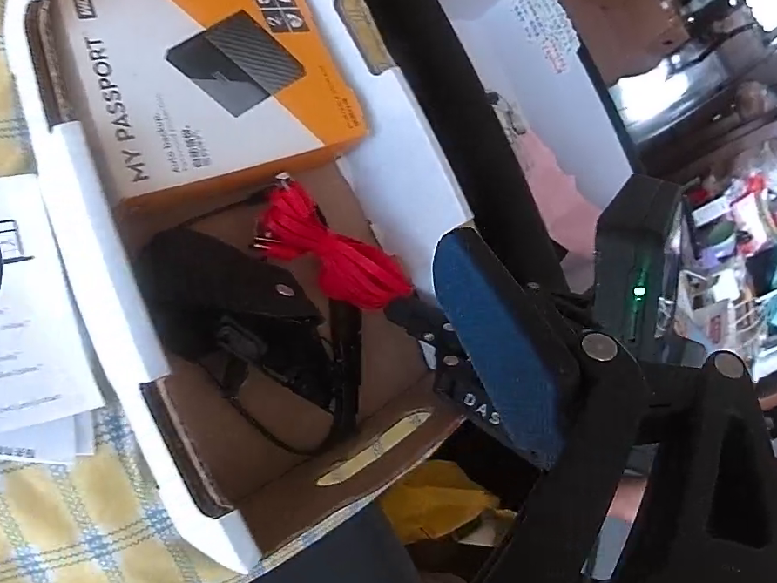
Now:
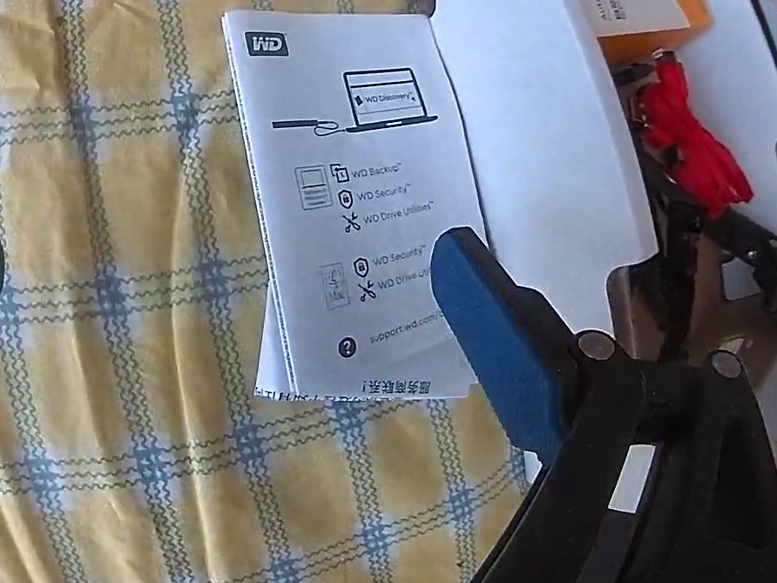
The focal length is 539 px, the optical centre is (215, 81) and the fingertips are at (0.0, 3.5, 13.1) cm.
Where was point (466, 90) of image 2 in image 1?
[61, 235]
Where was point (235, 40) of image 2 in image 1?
out of view
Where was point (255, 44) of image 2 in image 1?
out of view
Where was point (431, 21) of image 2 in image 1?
[38, 179]
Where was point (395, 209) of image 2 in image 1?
out of view
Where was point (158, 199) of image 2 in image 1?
out of view
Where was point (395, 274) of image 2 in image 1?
out of view
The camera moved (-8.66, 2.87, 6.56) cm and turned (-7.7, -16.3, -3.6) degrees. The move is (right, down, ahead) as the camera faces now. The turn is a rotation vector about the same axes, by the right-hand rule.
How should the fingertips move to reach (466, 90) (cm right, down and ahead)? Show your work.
In image 1: (61, 235)
Lens distortion: too large to triangulate
Depth: about 16.0 cm
Right of the camera: about 8.0 cm
Down from the camera: about 0.3 cm
Offset = (right, down, depth) - fingertips = (8.0, 0.3, 16.0) - (0.0, 3.5, 13.1) = (8.0, -3.2, 2.9) cm
Would the fingertips close on that exact spot? no
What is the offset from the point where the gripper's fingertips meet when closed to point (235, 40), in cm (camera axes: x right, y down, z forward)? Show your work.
In image 1: out of view, so can't triangulate
Depth: about 15.3 cm
Right of the camera = (x - centre x) * depth / focal length = (235 - 215) * 15.3 / 539 = 0.6 cm
Down from the camera = (y - centre y) * depth / focal length = (40 - 81) * 15.3 / 539 = -1.2 cm
Offset = (right, down, depth) - fingertips = (0.6, -1.2, 15.3) - (0.0, 3.5, 13.1) = (0.6, -4.7, 2.2) cm
Would the fingertips close on that exact spot? no
